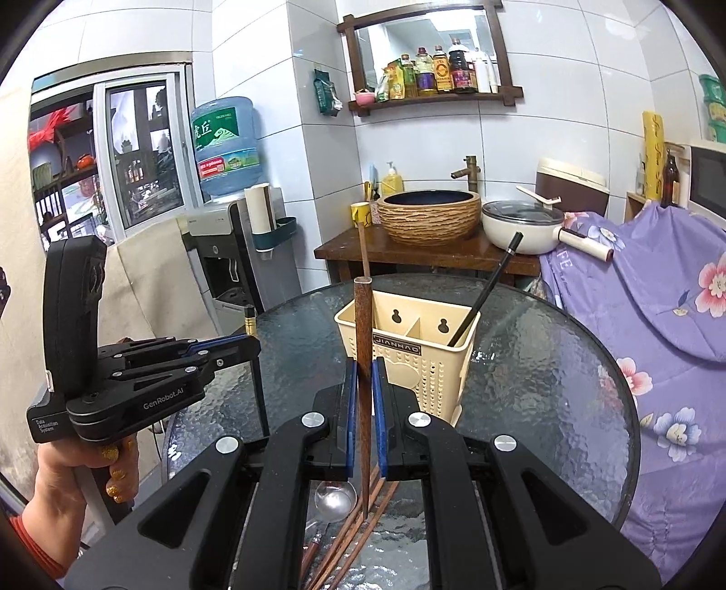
Need depth of the spoon @ (x=334, y=499) from the camera. Tell me briefly.
Answer: Maybe 23.2 cm.
I'm trying to figure out how much farther back the ribbed basin @ (x=429, y=215) is than the point at (x=494, y=332). Any idea? Tell me briefly.
Answer: My estimate is 35.1 cm.
which one is more distant the brown wooden chopstick @ (x=363, y=327) or the wooden stand @ (x=435, y=253)
Tell me briefly.
Answer: The wooden stand is the farther one.
If I'm looking through this camera, how far away is the lidded white pan @ (x=521, y=223)? Tell me briefly.
Answer: Close to 68.1 cm.
Measured from the camera, is the point at (x=523, y=108) farther than the point at (x=526, y=297)? (yes/no)
Answer: yes
Checking: how far is the point at (x=480, y=147) from my camera right now? Tell me briefly.
Answer: I'd estimate 99.4 cm.
